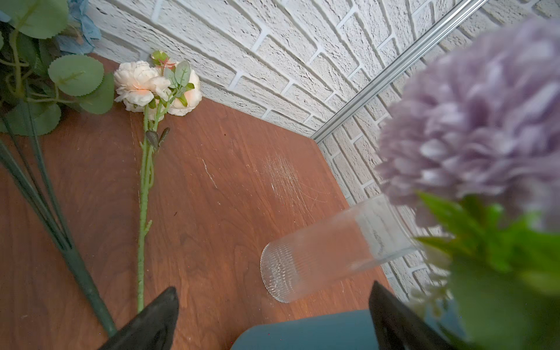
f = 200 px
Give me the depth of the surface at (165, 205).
approx. 9.7 inches
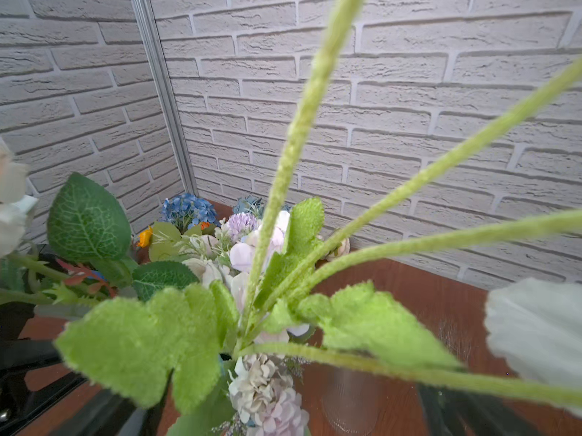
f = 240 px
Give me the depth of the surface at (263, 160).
approx. 29.6 inches
